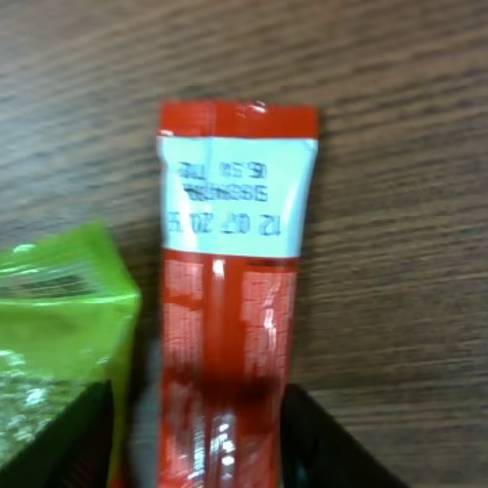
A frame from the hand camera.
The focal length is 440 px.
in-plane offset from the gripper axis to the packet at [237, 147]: right by 0.9 centimeters, up by 5.1 centimeters
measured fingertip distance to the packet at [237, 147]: 5.5 centimeters
